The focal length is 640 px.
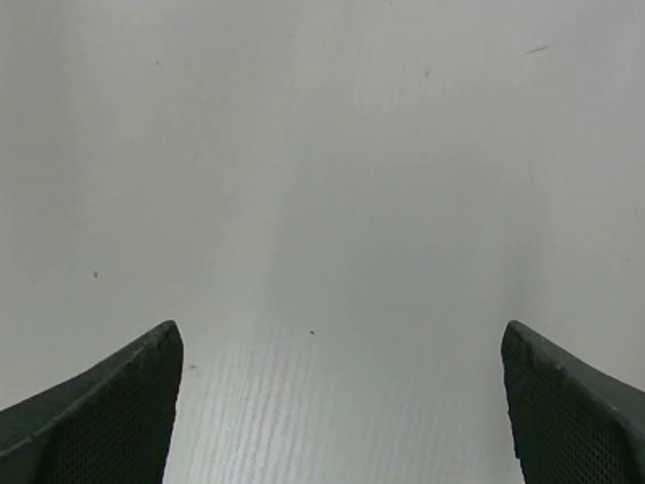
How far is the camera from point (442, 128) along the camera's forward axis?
35.3 centimetres

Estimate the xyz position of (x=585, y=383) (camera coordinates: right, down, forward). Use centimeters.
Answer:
(4.3, 2.3, 10.2)

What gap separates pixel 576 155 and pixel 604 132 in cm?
1.9

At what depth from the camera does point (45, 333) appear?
14.58 inches

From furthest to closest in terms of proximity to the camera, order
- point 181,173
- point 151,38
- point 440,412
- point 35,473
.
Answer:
point 151,38 → point 181,173 → point 440,412 → point 35,473

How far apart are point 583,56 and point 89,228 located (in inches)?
11.76

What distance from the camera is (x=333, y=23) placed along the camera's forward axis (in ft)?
1.271

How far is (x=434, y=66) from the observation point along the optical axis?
36.5cm

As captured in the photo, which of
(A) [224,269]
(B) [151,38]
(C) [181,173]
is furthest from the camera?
(B) [151,38]

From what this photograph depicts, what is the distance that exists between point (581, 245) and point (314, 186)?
0.145 m

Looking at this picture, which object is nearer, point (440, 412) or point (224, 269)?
point (440, 412)

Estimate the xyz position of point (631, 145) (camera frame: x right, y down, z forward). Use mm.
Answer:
(161, -51, 328)

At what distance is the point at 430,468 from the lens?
1.001 feet

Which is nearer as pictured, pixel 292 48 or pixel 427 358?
pixel 427 358

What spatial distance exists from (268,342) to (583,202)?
17.9 cm

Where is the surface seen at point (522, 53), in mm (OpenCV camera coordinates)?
(112, -106, 356)

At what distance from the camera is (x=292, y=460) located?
1.051ft

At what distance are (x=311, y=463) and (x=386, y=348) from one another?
2.68 inches

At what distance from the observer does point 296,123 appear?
1.225 feet

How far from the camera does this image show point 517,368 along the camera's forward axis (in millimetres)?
132

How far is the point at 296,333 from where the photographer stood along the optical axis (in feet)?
1.110

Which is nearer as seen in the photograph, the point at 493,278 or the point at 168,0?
the point at 493,278

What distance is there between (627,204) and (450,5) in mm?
154
